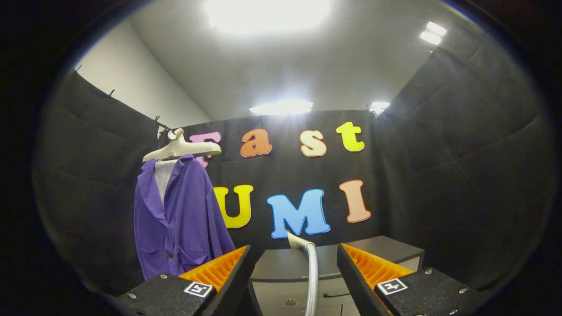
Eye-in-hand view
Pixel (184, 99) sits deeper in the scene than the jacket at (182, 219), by 229.4 cm.
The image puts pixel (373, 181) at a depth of 95.4 cm.
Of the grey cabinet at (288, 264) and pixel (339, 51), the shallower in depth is the grey cabinet at (288, 264).
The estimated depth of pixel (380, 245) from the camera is 47.0 cm.
